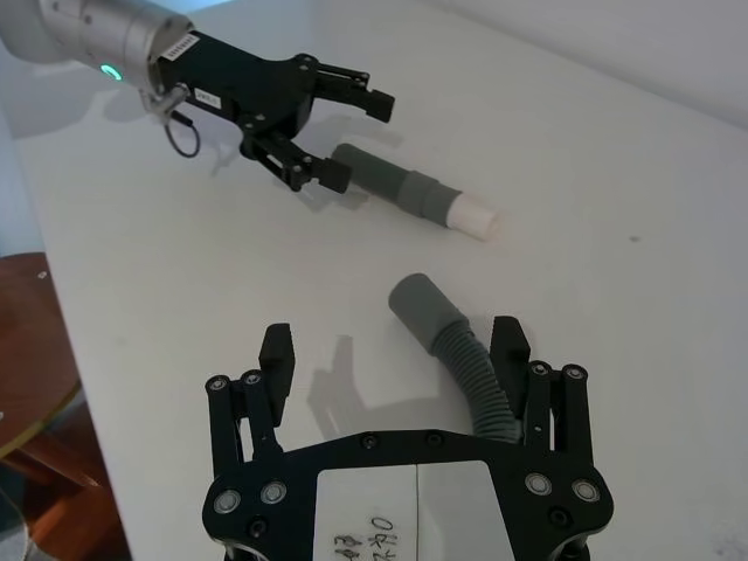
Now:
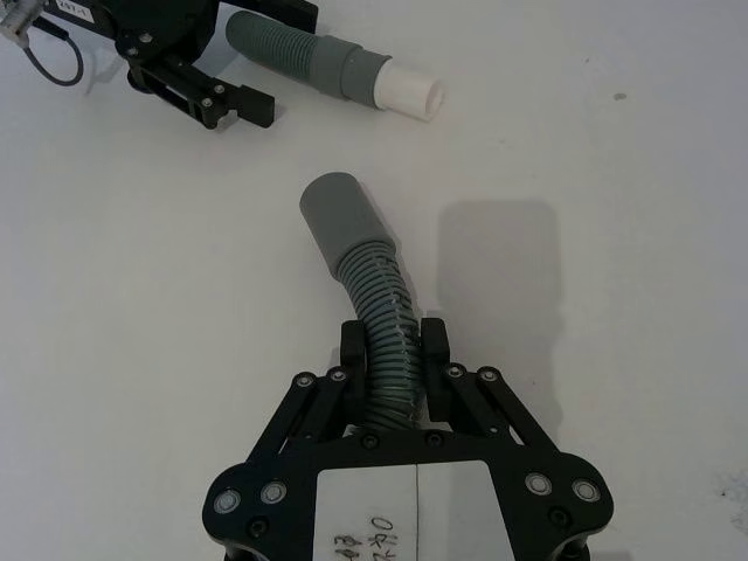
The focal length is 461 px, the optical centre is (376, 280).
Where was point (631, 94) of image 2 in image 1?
[643, 240]
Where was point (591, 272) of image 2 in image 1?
[611, 371]
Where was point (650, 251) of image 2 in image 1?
[656, 360]
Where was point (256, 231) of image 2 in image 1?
[346, 311]
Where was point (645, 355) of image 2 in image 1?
[653, 439]
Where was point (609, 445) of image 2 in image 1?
[625, 507]
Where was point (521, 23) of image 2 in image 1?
[560, 177]
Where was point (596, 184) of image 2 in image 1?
[616, 304]
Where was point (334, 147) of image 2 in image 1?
[412, 253]
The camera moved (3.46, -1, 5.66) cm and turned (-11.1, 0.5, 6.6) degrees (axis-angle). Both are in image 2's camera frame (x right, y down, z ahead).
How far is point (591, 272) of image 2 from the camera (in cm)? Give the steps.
In image 1: (611, 371)
Lens distortion: small
Corrected for the turn = (611, 371) rotated by (11.1, -0.5, -6.6) degrees = (606, 254)
Shift in y = 254 − 272 = -18 px
Pixels from centre = 254 − 280 = -26 px
Depth = (focal length × move down − pixels from centre × move ahead) / shift = (461 × (-1) − (-26) × 5.66) / (-18) = (-461 − (-147.16)) / (-18) = -313.84 / (-18) = 17.4 cm
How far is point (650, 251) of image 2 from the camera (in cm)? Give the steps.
In image 1: (656, 360)
Lens distortion: small
Corrected for the turn = (656, 360) rotated by (11.1, -0.5, -6.6) degrees = (650, 238)
Shift in y = 238 − 251 = -13 px
Pixels from centre = 238 − 280 = -42 px
Depth = (focal length × move down − pixels from centre × move ahead) / shift = (461 × (-1) − (-42) × 5.66) / (-13) = (-461 − (-237.72)) / (-13) = -223.28 / (-13) = 17.2 cm
